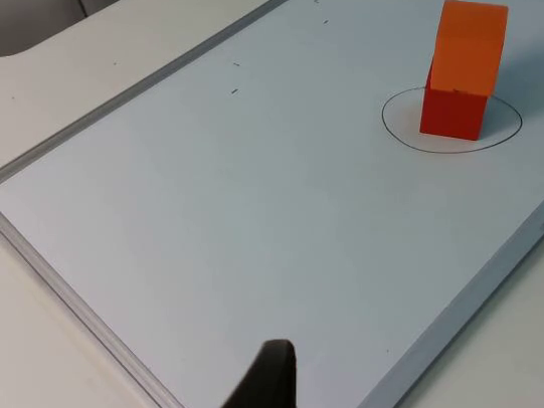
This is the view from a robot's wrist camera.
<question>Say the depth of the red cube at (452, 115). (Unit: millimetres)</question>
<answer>514 millimetres</answer>
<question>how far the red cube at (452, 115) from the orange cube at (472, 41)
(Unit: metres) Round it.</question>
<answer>0.07 metres</answer>
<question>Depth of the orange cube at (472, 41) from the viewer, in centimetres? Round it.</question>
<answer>46 centimetres</answer>
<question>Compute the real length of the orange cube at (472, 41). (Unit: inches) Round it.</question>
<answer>4 inches</answer>
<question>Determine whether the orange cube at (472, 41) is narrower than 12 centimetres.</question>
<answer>yes</answer>
